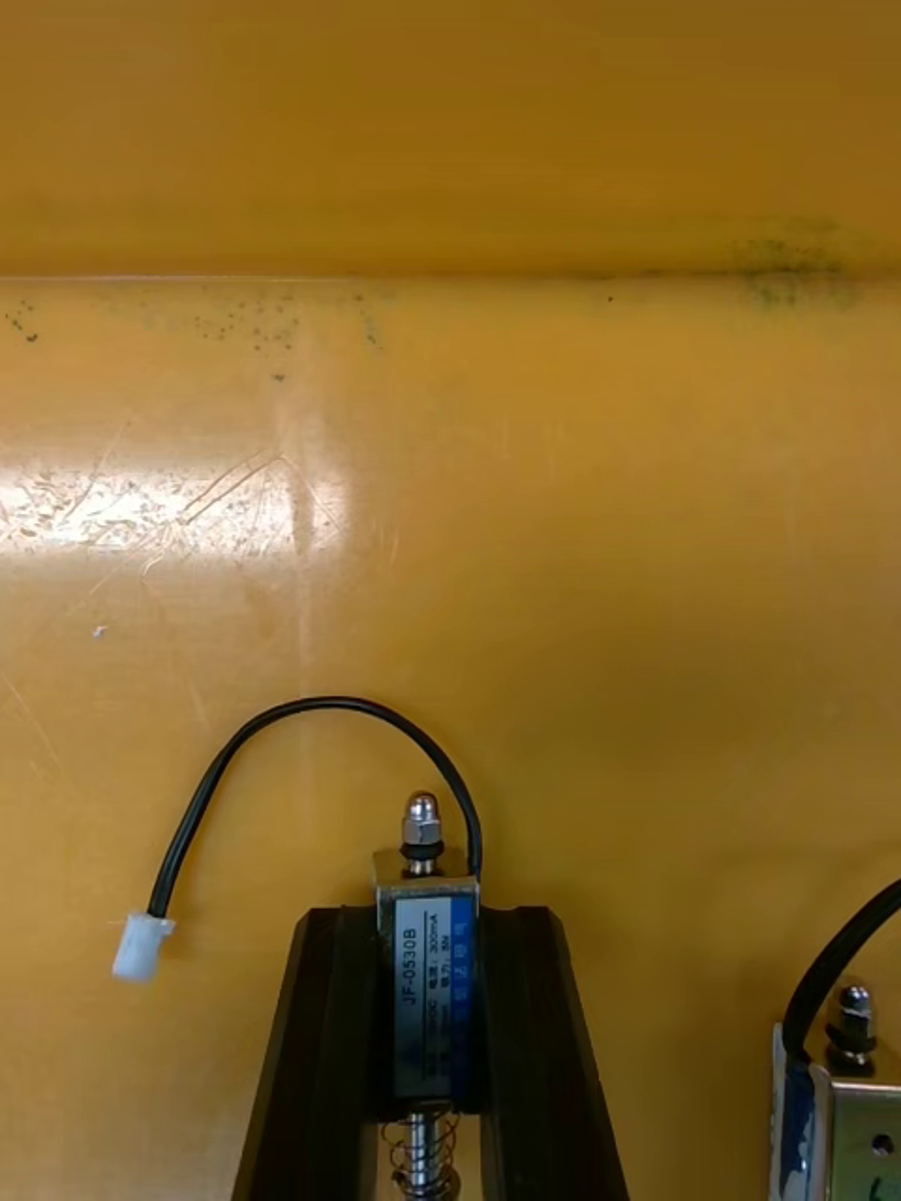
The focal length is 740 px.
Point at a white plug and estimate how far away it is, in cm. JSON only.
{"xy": [141, 942], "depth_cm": 10.7}
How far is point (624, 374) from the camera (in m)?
0.114
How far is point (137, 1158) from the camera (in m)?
0.106
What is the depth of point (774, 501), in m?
0.114
